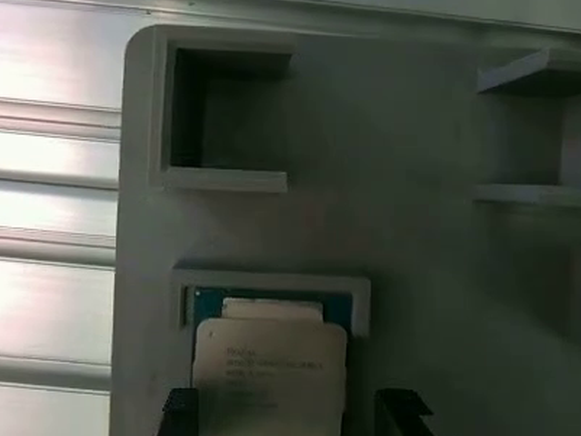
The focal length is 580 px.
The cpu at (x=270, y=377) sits 16 centimeters from the camera.
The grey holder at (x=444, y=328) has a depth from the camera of 18 centimeters.
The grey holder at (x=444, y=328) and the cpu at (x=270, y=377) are 6 centimeters apart.
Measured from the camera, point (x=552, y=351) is 19 centimeters away.
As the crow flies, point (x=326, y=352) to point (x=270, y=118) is 7 centimeters.
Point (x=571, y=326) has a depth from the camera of 19 centimeters.
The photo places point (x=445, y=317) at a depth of 18 centimeters.
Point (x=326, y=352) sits 16 centimeters from the camera.
